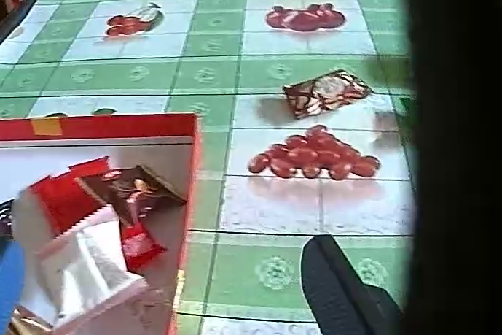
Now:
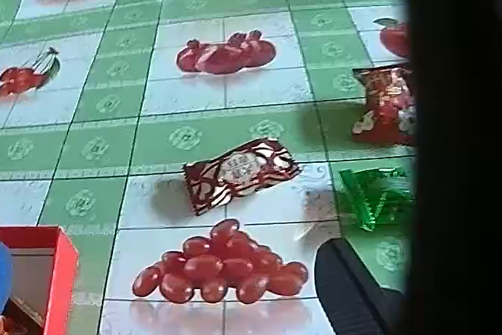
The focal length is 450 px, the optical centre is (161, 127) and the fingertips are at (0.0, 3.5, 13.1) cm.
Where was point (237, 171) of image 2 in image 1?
[328, 87]
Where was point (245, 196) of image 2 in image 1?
[331, 110]
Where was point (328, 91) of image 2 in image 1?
[388, 49]
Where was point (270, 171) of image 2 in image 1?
[351, 90]
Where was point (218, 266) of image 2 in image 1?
[313, 155]
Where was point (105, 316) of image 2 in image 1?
[227, 186]
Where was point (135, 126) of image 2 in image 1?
[237, 61]
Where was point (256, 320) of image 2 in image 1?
[344, 192]
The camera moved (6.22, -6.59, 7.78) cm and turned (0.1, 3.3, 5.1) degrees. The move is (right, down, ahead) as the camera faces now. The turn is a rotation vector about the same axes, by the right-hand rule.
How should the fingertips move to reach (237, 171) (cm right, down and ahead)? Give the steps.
In image 1: (328, 87)
Lens distortion: small
With the camera's turn undone = (328, 87) rotated by (-0.1, -3.3, -5.1) degrees = (295, 75)
Shift in y = 75 - 171 = -96 px
Pixels from centre = 75 - 127 = -52 px
Depth = (focal length * move down - pixels from centre * move ahead) / shift = (450 * (-6.59) - (-52) * 7.78) / (-96) = (-2965.5 - (-404.56)) / (-96) = -2560.94 / (-96) = 26.7 cm
Right of the camera = (x - centre x) * depth / focal length = (237 - 161) * 26.7 / 450 = 4.5 cm
Down from the camera = (y - centre y) * depth / focal length = (171 - 127) * 26.7 / 450 = 2.6 cm
Offset = (right, down, depth) - fingertips = (4.5, 2.6, 26.7) - (0.0, 3.5, 13.1) = (4.5, -0.9, 13.6) cm
If I closed now, would that point be between the fingertips? no
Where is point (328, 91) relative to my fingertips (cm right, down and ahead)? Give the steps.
In image 1: (388, 49)
Lens distortion: too large to triangulate
Estimated depth ≈ 32.9 cm
Right of the camera ≈ 12.9 cm
Down from the camera ≈ -2.7 cm
Offset = (right, down, depth) - fingertips = (12.9, -2.7, 32.9) - (0.0, 3.5, 13.1) = (12.9, -6.2, 19.8) cm
If I closed now, would that point be between the fingertips? no
